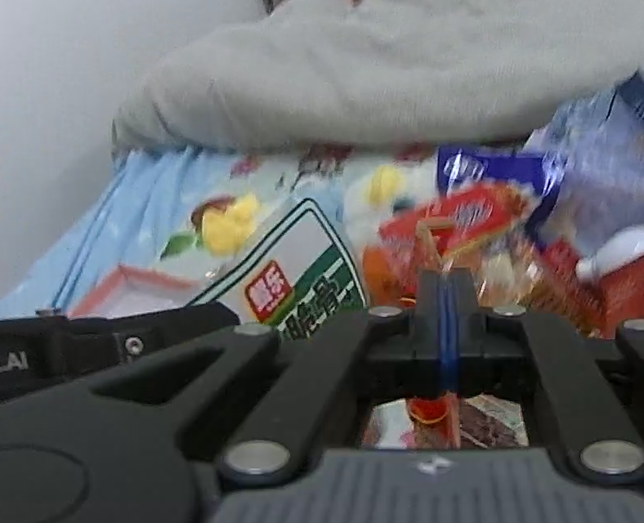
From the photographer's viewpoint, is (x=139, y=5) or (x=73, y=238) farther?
(x=139, y=5)

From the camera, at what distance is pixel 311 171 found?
0.782 metres

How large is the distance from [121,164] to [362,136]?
21.33 inches

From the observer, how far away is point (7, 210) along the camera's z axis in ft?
4.041

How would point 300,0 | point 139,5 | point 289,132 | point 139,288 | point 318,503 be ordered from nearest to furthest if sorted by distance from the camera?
1. point 318,503
2. point 139,288
3. point 289,132
4. point 300,0
5. point 139,5

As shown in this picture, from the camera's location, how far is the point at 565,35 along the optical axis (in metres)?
0.654

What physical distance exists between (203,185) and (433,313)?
0.774 meters

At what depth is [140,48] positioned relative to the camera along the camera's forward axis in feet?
4.952

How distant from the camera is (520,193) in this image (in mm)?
470

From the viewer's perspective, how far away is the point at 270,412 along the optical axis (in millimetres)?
73

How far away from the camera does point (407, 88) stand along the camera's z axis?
0.707 m

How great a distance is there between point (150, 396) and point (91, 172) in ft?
4.810

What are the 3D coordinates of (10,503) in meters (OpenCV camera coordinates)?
(-0.032, 0.026, 0.053)

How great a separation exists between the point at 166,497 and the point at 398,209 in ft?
1.488

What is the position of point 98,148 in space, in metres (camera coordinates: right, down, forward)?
(-0.567, -0.257, 1.434)

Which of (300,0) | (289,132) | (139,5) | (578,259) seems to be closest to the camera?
(578,259)

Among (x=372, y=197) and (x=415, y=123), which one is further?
(x=415, y=123)

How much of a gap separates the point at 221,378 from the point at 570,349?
50 millimetres

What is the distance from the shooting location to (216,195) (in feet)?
2.671

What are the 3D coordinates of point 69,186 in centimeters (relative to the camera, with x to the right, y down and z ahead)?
(-61.2, -15.2, 137.0)

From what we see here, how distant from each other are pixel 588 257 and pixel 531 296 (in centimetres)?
7.2

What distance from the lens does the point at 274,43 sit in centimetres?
86.3

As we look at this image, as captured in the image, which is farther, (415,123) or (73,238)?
(73,238)
